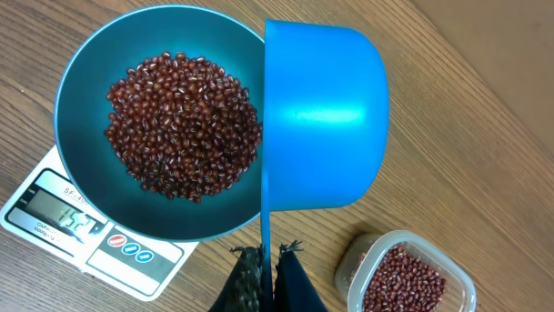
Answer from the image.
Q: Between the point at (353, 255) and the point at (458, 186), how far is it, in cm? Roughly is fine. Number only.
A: 21
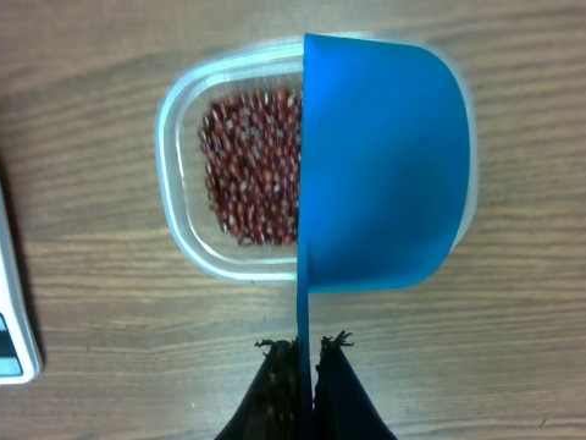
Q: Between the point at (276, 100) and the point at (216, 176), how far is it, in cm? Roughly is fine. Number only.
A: 6
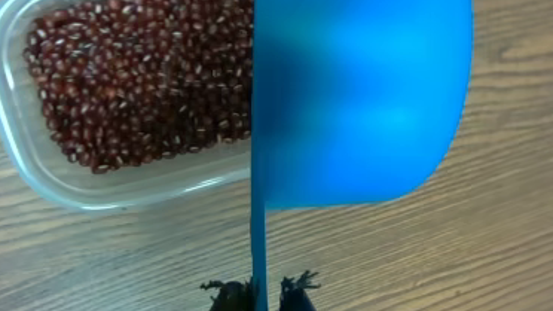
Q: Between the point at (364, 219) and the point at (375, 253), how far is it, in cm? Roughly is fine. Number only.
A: 3
